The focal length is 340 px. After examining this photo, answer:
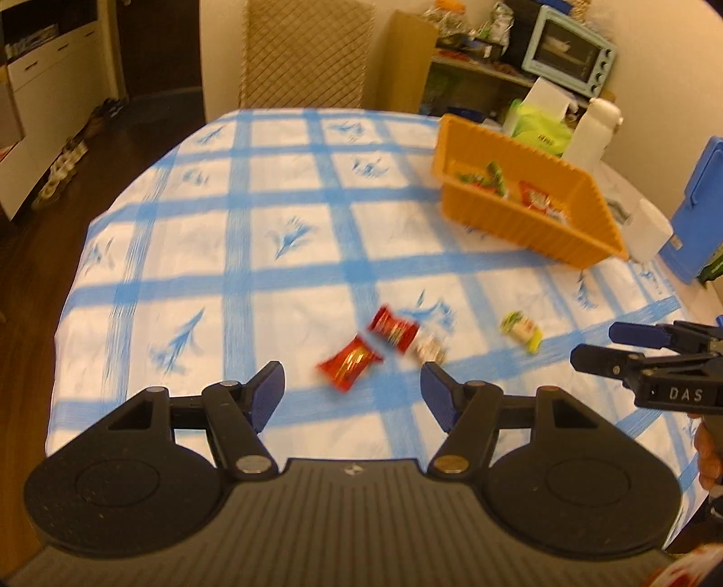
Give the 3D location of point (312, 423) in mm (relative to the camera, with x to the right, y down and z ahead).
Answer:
(-29, 100, 229)

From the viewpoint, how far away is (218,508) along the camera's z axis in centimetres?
4.6

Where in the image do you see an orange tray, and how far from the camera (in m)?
(506, 217), 0.349 m

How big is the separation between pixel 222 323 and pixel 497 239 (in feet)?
1.058

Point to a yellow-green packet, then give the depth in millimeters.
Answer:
[522,330], 291 millimeters

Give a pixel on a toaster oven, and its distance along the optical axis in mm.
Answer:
[570, 54], 890 mm

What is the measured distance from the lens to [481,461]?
0.060 metres

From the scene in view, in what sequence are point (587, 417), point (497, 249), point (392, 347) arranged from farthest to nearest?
1. point (497, 249)
2. point (392, 347)
3. point (587, 417)

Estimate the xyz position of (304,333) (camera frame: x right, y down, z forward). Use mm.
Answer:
(-40, 39, 274)

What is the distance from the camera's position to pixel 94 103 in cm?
178.5

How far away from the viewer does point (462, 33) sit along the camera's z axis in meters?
0.896

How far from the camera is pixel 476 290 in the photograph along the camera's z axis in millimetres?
328

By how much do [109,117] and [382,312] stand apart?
287.6 cm

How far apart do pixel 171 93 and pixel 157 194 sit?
284.1cm

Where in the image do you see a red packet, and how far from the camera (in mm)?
(349, 362), 245 mm

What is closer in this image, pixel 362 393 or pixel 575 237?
pixel 362 393

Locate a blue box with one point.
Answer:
(698, 208)

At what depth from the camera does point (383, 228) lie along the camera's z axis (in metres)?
0.365

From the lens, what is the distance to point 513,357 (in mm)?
284

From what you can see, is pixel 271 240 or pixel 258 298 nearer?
pixel 258 298

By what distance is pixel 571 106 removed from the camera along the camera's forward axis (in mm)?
906

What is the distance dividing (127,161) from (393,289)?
2.075 meters

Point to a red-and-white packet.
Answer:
(398, 332)
